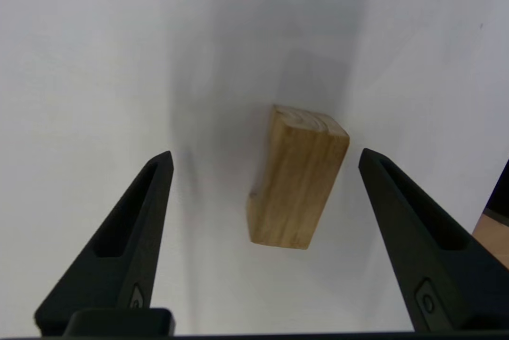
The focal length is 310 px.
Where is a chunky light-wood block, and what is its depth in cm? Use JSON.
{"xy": [309, 138], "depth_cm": 11.4}
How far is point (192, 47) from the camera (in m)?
0.129
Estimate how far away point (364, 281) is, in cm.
20.1
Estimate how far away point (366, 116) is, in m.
0.149
